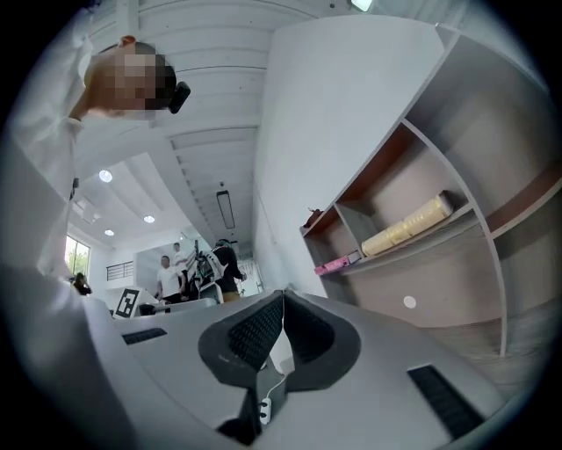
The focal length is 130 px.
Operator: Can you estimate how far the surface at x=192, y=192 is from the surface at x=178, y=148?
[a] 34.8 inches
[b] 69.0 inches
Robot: [a] 34.8 inches
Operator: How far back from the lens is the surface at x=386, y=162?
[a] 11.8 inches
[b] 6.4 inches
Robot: [a] 11.8 inches
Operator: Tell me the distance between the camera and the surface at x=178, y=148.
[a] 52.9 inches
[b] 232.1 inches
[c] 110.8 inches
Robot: [a] 52.9 inches
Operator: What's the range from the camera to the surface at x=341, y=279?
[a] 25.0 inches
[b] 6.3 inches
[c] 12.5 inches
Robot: [a] 25.0 inches
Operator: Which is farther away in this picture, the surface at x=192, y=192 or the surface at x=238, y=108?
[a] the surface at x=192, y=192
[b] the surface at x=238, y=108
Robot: [a] the surface at x=192, y=192
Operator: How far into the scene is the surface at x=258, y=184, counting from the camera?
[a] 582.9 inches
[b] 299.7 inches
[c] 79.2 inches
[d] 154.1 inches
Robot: [c] 79.2 inches
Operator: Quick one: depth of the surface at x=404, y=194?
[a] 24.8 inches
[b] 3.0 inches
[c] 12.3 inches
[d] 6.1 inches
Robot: [c] 12.3 inches
